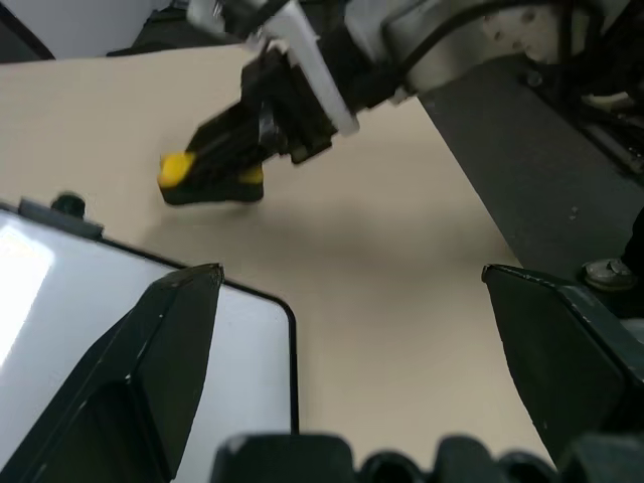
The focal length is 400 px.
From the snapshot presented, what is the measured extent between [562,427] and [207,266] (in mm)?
83

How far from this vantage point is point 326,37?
20.3 centimetres

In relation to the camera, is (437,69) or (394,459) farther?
(437,69)

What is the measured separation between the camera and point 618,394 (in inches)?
2.38

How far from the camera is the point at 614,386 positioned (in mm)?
61

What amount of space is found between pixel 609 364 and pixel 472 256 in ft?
0.72

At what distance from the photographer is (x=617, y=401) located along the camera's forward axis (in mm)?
61

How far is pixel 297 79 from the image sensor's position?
0.21 metres

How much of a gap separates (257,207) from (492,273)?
0.22 metres

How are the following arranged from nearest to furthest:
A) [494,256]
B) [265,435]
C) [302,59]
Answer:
[265,435] < [302,59] < [494,256]

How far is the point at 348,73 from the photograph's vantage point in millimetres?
209

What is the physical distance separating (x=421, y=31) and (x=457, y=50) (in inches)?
0.87

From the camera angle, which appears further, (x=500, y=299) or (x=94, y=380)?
(x=500, y=299)

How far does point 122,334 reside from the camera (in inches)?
2.55

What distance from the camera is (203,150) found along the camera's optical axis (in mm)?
236

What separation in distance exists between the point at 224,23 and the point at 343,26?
61 millimetres

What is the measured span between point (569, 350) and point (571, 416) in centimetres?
1.2

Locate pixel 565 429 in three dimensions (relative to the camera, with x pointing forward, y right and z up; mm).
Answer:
(71, 44, -34)

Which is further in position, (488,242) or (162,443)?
(488,242)

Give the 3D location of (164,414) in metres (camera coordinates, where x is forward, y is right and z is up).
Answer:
(0.066, -0.027, -0.029)

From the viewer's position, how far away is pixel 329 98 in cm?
21.1

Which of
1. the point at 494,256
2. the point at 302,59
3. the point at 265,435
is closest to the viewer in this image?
the point at 265,435

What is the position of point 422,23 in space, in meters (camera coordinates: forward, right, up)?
(0.198, 0.050, 0.110)
